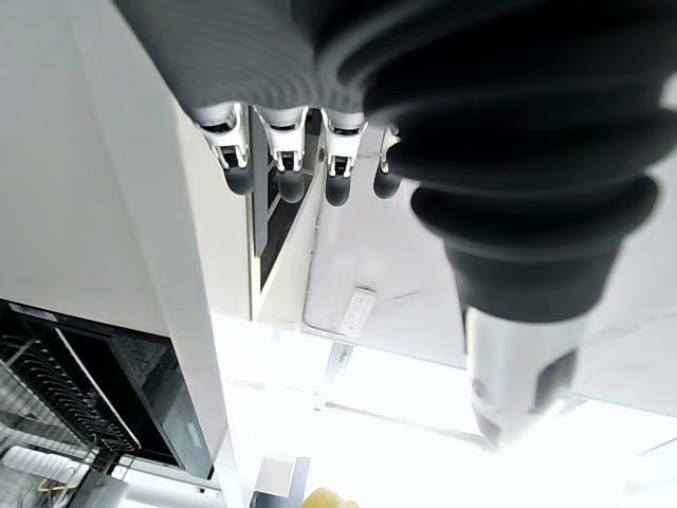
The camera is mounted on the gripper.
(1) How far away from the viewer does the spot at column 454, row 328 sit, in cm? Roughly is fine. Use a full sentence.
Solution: The camera is separated from the spot at column 454, row 328 by 103 cm.
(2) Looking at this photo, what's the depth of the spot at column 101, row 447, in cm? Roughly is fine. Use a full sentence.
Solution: Relative to the camera, the spot at column 101, row 447 sits at a depth of 68 cm.
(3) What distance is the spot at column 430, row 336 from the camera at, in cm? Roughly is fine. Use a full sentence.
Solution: Measured from the camera, the spot at column 430, row 336 is 107 cm away.
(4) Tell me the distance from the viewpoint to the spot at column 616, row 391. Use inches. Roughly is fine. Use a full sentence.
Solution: From the viewpoint of this photo, the spot at column 616, row 391 is 42 in away.
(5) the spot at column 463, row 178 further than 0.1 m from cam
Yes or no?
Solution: No
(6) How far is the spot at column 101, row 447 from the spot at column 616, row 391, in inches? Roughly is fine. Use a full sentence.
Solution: The Euclidean distance from the spot at column 101, row 447 to the spot at column 616, row 391 measures 57 in.
